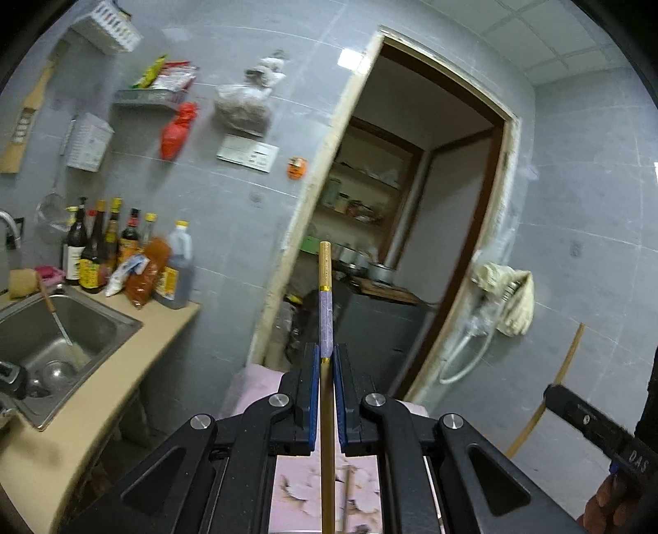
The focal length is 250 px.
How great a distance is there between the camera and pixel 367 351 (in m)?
1.303

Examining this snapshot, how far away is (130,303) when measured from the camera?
1.842ft

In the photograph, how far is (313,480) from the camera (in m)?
0.321

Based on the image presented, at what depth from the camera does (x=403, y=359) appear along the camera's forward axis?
1.376 meters

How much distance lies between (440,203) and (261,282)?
136.9 cm

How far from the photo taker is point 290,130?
65.7cm

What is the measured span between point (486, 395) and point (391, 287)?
0.833 m

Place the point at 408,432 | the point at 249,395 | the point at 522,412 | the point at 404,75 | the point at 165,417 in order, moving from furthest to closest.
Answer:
the point at 404,75, the point at 165,417, the point at 522,412, the point at 249,395, the point at 408,432

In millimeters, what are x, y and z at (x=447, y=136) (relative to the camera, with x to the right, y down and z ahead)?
(941, -1159, 1533)

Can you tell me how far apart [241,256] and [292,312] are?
3.643 feet

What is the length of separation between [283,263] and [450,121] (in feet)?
5.271

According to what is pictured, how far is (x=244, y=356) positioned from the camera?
2.720ft

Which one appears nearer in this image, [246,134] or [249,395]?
[249,395]

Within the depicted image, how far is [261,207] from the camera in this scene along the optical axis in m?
0.712

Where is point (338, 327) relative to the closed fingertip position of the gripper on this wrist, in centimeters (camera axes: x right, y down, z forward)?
(6.5, 16.7, 110.2)

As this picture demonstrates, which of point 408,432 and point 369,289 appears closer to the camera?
point 408,432

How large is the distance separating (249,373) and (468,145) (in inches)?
69.69

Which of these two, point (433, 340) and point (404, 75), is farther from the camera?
point (404, 75)

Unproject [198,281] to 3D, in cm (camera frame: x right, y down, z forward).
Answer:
(-40.4, -1.6, 73.6)

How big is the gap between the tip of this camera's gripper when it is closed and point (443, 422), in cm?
7.5

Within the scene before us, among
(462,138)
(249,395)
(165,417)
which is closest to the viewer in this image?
(249,395)

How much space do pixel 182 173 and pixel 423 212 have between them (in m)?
1.633

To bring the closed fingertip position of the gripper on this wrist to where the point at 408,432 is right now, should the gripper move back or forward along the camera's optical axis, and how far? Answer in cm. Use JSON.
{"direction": "back", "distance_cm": 6.7}

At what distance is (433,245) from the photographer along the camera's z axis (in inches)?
59.35

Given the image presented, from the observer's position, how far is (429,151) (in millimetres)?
1828

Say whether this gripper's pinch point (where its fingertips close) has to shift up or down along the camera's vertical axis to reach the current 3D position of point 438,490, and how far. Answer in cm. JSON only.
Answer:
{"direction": "down", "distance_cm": 2.6}

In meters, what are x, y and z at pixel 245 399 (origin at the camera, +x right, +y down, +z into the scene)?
(-0.162, 0.232, 0.464)
